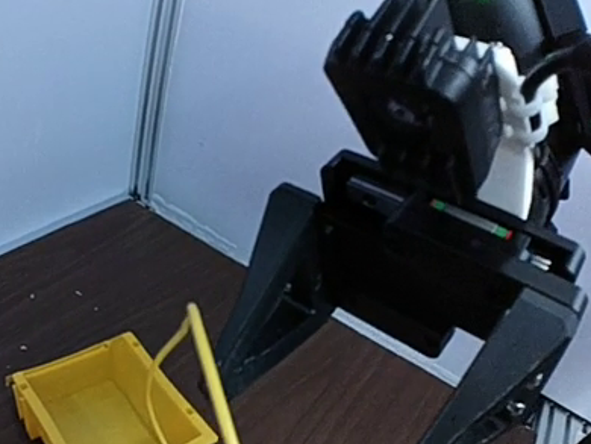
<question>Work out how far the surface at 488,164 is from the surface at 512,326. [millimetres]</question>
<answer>47 mm</answer>
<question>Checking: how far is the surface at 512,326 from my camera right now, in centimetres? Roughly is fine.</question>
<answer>14 cm</answer>
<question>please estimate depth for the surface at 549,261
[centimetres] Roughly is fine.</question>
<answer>15 cm</answer>
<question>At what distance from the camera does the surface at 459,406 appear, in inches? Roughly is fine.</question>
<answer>5 in</answer>
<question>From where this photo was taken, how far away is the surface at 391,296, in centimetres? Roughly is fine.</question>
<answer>19 cm</answer>
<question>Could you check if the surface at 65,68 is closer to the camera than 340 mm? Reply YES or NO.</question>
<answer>NO</answer>
